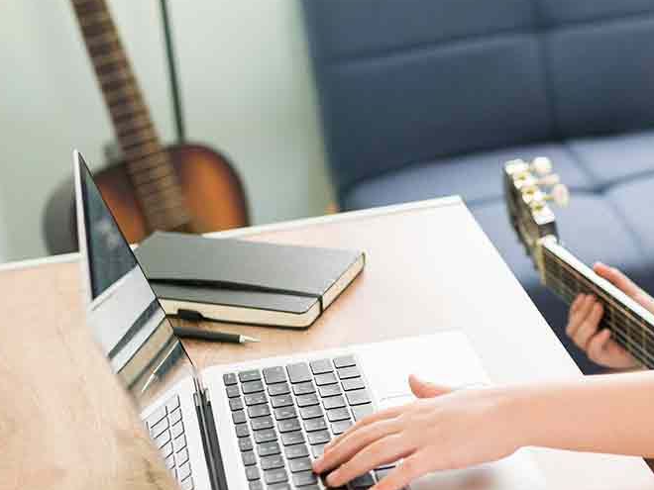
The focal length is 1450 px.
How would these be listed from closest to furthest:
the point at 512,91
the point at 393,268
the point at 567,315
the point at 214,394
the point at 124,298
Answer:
the point at 124,298
the point at 214,394
the point at 393,268
the point at 567,315
the point at 512,91

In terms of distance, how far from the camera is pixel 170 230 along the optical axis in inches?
99.7

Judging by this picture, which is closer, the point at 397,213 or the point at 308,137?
the point at 397,213

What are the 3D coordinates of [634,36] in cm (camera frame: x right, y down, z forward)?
(56, -38, 260)

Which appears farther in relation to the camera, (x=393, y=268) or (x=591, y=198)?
(x=591, y=198)

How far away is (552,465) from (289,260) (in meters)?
0.44

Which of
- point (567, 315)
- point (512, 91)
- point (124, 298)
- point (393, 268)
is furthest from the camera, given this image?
point (512, 91)

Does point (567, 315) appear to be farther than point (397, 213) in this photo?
Yes

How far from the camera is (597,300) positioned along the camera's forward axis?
4.81ft

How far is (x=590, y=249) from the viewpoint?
7.07 ft

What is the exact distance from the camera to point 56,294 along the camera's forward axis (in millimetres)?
1444

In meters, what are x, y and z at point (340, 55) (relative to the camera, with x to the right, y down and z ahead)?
(0.02, -0.33, 2.55)

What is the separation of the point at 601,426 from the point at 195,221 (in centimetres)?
159

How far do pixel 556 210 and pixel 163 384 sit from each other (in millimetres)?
1360

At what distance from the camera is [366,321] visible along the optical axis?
1.32m

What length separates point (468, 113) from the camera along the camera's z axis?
259 centimetres

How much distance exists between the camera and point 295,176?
2912 mm

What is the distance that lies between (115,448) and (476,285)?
1.32 ft

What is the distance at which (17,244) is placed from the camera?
9.23ft

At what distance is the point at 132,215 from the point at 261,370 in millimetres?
1274

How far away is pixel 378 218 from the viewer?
156 cm

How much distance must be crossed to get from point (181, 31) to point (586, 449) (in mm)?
1836

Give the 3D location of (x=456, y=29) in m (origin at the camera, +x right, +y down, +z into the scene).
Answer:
(0.23, -0.39, 2.57)
